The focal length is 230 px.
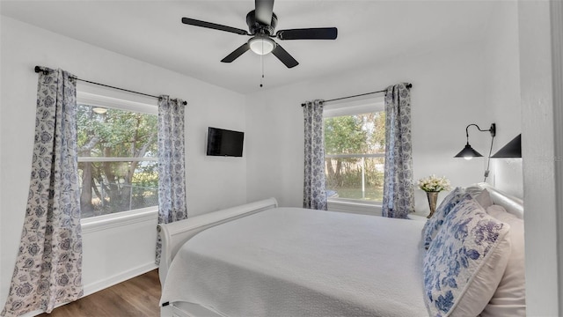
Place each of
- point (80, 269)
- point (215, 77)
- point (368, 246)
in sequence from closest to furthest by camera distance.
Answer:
point (368, 246) < point (80, 269) < point (215, 77)

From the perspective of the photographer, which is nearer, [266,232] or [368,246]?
[368,246]

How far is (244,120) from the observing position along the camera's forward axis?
4285 millimetres

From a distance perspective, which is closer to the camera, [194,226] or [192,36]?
[194,226]

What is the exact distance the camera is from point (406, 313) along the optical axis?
0.93 meters

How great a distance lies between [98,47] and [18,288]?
2388 millimetres

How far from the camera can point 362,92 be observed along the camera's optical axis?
3111 millimetres

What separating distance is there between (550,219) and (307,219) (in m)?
1.99

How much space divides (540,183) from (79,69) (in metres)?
3.35

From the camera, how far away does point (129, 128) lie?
2.89 metres

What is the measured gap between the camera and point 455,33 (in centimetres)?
228

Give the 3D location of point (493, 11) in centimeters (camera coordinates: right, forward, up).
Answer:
(180, 195, 125)

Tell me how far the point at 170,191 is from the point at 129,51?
171 cm

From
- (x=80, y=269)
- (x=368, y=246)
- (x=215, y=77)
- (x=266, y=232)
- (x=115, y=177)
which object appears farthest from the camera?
(x=215, y=77)

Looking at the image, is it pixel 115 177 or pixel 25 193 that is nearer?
pixel 25 193

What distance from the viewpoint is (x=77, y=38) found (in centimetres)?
233

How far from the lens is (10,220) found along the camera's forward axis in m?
1.97

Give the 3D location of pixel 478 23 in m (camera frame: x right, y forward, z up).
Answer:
(1.82, 2.12, 1.25)

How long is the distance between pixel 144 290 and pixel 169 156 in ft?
5.01

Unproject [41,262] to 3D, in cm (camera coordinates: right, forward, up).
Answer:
(-216, 206, -94)

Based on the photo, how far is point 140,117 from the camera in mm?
2982

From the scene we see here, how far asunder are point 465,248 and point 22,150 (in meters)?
3.27

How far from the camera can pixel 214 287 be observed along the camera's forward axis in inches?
55.8
